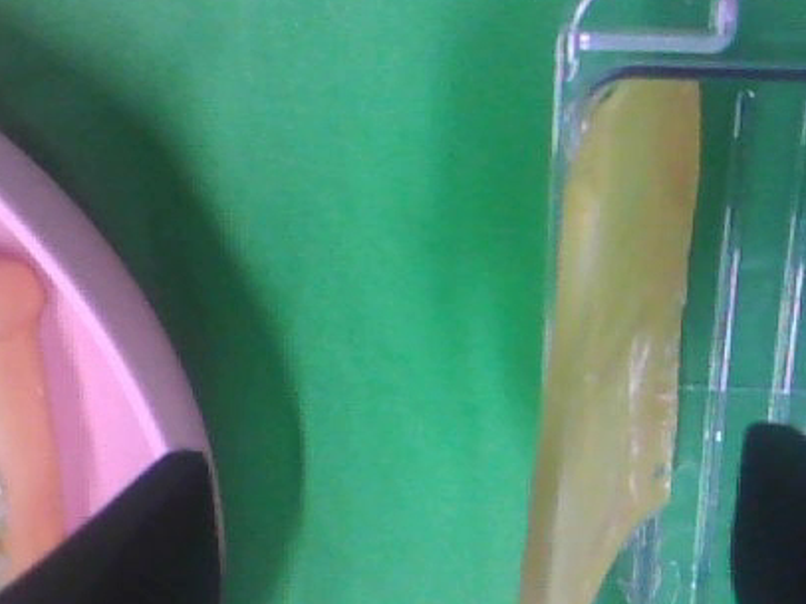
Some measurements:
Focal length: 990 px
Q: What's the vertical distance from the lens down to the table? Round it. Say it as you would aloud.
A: Eighteen centimetres
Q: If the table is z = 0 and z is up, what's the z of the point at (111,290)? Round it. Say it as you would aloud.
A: Three centimetres
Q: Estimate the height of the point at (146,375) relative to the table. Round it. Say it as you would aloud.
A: Three centimetres
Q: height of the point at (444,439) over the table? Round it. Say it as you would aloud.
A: Zero centimetres
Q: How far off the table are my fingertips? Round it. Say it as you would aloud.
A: Eight centimetres
